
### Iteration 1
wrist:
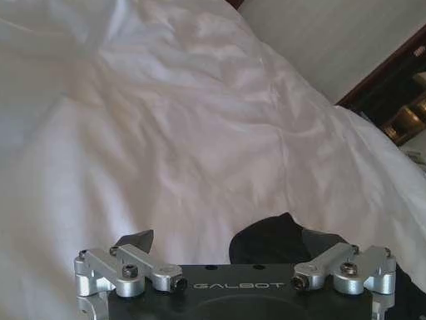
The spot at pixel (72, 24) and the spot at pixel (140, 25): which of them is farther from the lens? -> The spot at pixel (140, 25)

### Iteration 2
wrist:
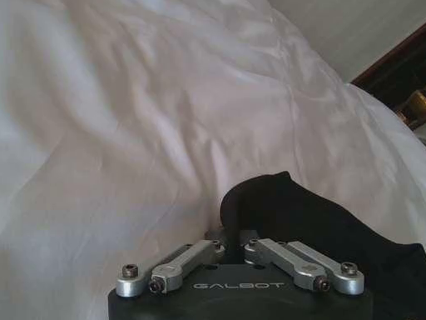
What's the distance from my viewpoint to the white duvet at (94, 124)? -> 18.8 centimeters
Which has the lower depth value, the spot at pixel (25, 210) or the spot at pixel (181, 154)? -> The spot at pixel (25, 210)

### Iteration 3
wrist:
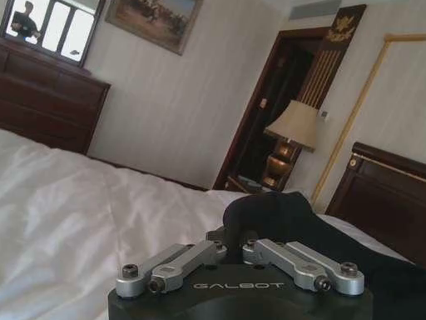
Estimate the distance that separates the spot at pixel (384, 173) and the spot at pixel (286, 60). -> 190.7 centimeters
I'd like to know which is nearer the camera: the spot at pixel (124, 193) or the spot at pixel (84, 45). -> The spot at pixel (124, 193)
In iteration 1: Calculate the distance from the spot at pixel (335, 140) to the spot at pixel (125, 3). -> 69.1 centimeters
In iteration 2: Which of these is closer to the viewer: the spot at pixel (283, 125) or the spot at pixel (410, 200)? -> The spot at pixel (283, 125)
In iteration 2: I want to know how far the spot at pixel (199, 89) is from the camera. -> 34.1 centimeters
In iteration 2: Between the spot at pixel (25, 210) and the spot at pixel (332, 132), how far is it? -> 54.6 centimeters
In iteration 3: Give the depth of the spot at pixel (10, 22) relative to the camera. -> 266.3 centimeters
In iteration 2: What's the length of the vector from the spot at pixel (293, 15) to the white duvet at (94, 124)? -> 326.3 centimeters
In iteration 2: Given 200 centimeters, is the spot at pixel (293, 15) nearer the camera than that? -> No
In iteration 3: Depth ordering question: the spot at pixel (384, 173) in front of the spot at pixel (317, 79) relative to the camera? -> Yes
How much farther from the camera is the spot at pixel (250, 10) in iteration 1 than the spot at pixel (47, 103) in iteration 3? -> 52.6 centimeters
